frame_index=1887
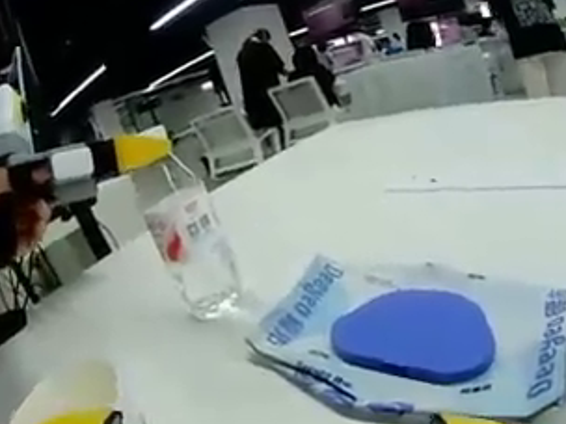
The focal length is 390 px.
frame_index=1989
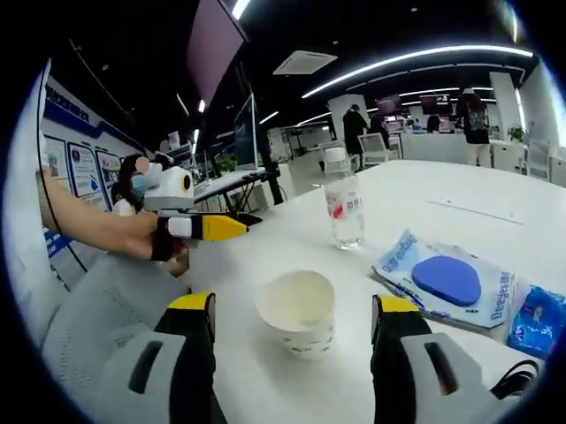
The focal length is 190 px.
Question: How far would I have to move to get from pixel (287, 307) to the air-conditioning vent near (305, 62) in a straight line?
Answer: 3.586 m

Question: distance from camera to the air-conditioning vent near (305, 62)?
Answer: 2.436 m

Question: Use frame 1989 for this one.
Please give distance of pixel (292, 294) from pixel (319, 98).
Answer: 5.814 m

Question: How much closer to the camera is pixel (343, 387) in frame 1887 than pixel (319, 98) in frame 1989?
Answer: 4.498 m

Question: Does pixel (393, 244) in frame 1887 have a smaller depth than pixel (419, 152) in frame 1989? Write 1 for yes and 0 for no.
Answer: 1

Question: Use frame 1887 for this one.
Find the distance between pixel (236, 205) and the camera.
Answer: 0.687 m

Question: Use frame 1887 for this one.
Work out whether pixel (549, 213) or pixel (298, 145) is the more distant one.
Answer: pixel (298, 145)

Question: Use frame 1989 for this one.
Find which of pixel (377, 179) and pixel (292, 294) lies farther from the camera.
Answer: pixel (377, 179)

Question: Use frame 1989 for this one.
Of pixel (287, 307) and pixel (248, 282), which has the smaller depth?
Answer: pixel (287, 307)

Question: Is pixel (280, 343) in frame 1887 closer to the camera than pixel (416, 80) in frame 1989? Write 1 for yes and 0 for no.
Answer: 1

